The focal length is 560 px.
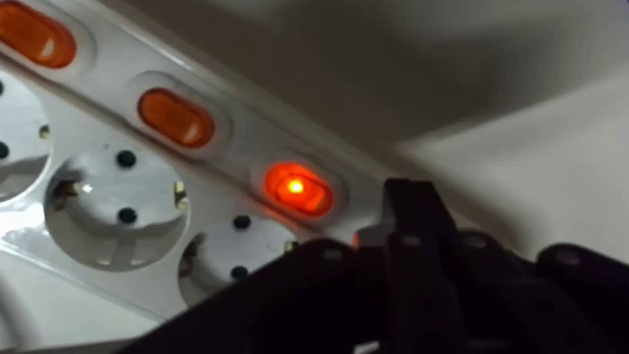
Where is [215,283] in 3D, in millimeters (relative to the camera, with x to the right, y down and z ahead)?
(-33, 36, 191)

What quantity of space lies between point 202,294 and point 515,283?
0.381 ft

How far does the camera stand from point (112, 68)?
15.2 cm

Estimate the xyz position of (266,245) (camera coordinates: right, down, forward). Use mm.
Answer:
(-15, 22, 184)

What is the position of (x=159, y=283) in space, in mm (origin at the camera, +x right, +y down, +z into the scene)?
(-49, 34, 179)

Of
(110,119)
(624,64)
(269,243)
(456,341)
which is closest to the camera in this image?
(456,341)

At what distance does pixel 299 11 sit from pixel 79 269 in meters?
0.108

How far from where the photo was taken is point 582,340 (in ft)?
0.295

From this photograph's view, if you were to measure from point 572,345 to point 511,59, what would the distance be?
0.454 feet

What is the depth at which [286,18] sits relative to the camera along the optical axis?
0.607 ft

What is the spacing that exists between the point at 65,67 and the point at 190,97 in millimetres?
34

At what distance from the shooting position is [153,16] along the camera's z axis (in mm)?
178

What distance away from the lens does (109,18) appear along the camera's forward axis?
0.148 m

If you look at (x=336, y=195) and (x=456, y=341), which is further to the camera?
(x=336, y=195)

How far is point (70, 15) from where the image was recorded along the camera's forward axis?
0.145 m

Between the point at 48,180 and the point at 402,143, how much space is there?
0.392 feet

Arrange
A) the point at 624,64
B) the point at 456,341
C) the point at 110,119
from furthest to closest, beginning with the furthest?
the point at 624,64 → the point at 110,119 → the point at 456,341

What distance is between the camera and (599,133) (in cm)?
22.1

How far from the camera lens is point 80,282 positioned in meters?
0.175

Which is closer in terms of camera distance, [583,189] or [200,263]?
[200,263]

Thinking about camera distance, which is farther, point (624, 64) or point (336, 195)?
point (624, 64)

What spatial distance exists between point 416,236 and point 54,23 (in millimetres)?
106

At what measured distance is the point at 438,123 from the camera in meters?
0.208
